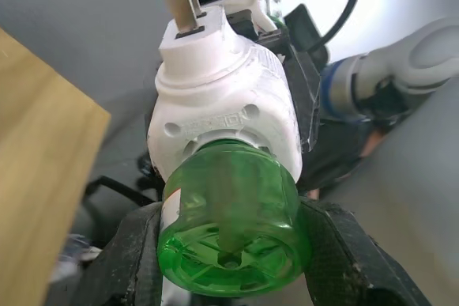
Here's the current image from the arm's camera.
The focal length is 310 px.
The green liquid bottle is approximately 0.03 metres in width.
